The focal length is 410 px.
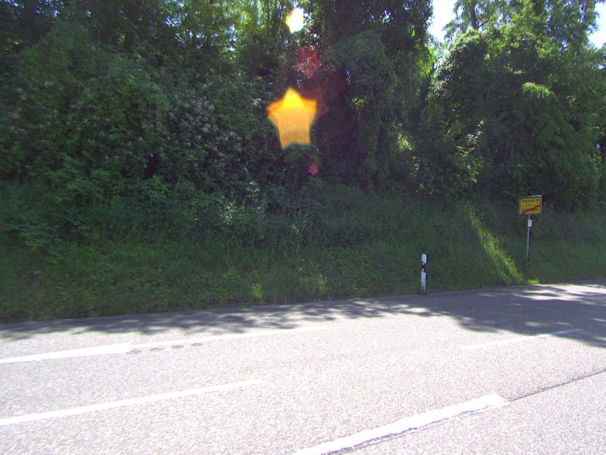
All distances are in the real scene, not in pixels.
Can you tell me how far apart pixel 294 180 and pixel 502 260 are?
320 inches

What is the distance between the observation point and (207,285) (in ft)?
31.7

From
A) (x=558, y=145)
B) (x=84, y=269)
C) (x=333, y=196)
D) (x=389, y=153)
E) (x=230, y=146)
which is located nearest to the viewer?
(x=84, y=269)

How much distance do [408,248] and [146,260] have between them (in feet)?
26.6

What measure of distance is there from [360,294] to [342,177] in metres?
6.53

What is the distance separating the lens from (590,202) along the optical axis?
70.6 feet

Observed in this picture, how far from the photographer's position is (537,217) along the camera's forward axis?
17787mm

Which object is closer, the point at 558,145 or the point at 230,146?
the point at 230,146

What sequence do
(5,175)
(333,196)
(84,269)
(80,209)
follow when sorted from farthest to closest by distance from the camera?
(333,196)
(5,175)
(80,209)
(84,269)

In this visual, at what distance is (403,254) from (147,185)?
782cm

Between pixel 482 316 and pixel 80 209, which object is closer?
pixel 482 316

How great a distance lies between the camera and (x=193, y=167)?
39.6 ft

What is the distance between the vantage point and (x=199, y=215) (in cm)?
1128

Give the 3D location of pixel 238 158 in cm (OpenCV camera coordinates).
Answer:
(-207, -213, 1325)

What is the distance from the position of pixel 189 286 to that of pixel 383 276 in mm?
5589

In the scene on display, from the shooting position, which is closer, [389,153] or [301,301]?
[301,301]

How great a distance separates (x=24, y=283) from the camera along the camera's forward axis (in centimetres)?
824

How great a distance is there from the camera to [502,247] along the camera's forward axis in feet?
51.1

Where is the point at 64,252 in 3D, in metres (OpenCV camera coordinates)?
(-5.25, 0.52, 9.19)

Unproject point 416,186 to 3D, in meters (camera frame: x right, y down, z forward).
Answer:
(4.58, -1.57, 16.41)

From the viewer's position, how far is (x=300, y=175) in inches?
590

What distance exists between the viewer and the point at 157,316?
322 inches

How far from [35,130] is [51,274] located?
4.40 m
